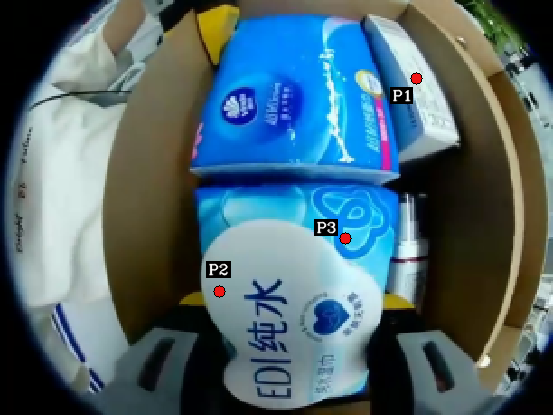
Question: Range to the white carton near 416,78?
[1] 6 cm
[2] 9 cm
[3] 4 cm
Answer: 1

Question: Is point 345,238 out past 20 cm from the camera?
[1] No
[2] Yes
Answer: 1

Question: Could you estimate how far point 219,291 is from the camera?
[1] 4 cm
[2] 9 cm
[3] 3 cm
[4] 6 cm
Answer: 4

